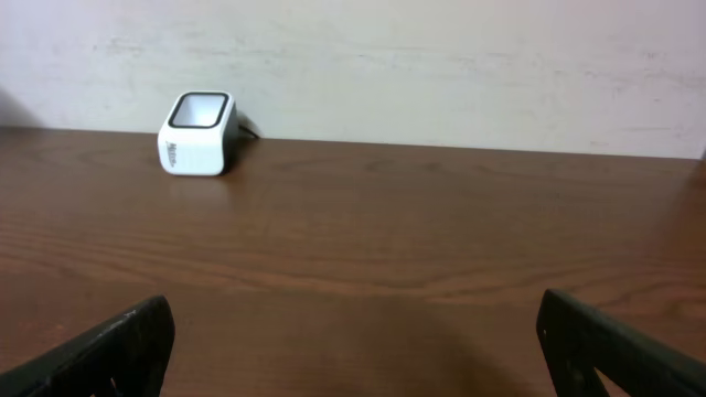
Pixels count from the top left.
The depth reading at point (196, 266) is 345 millimetres.
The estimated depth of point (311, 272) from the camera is 340 millimetres.
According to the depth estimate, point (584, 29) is 499 millimetres from the camera.
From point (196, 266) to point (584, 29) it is 586 millimetres.
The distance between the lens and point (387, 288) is 326 millimetres.
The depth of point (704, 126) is 557 millimetres.
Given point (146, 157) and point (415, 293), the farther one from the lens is point (146, 157).
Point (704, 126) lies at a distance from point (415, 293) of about 585 millimetres.
